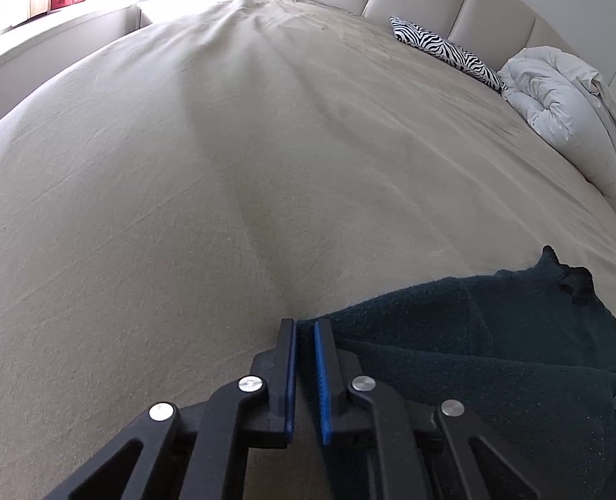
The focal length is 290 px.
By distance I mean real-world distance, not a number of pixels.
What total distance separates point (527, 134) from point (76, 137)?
1.032 metres

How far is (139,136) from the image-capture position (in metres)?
0.148

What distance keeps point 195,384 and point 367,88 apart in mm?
357

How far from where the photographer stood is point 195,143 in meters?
0.157

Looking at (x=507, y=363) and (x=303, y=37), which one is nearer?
(x=507, y=363)

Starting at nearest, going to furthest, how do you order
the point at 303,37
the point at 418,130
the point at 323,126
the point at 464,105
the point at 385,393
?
the point at 385,393 → the point at 323,126 → the point at 418,130 → the point at 303,37 → the point at 464,105

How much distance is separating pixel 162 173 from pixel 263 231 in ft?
0.212

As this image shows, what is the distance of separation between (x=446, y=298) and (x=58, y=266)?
0.587 ft

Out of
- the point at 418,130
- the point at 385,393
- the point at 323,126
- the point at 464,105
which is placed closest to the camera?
the point at 385,393

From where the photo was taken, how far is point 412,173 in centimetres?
21.5

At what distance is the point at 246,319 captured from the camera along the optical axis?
0.353 ft

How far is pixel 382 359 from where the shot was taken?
10.2cm

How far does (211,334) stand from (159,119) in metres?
0.148

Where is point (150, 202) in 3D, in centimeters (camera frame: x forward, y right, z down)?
(12.4, -7.5, -2.3)

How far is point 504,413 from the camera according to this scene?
90mm

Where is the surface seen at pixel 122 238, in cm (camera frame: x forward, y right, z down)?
(10.8, -8.1, -0.5)

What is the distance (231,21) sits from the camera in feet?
1.276

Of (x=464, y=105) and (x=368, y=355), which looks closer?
(x=368, y=355)

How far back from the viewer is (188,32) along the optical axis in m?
0.304

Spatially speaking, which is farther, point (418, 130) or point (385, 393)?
point (418, 130)

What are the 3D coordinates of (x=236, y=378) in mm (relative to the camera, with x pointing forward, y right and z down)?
(93, -25, 45)

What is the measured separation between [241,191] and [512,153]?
0.506 metres

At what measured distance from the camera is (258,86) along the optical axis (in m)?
0.228
